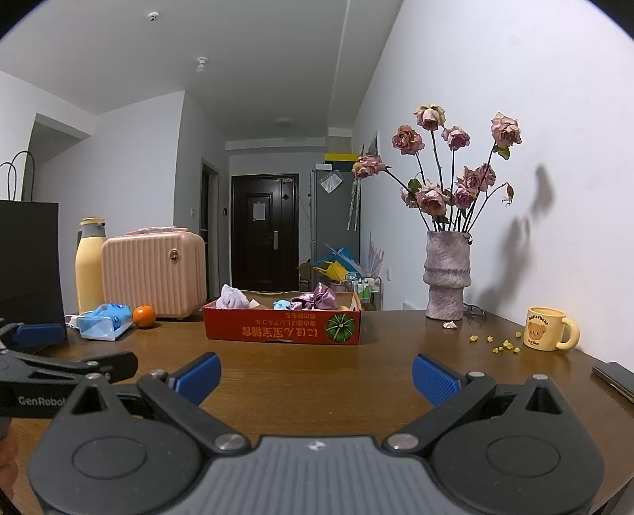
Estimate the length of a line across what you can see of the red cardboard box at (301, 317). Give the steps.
True span ≈ 32.6 cm
Edges: (203, 316), (360, 318)
Apparent span = √((360 - 203)² + (318 - 316)²) = 157 px
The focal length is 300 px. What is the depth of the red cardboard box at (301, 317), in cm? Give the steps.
Depth = focal length × true span / apparent span = 300 × 32.6 / 157 = 62.3 cm
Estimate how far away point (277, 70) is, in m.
2.373
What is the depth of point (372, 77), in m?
2.243
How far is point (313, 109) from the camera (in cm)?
339.9
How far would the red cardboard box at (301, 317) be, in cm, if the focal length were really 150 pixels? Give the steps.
Depth = focal length × true span / apparent span = 150 × 32.6 / 157 = 31.1 cm
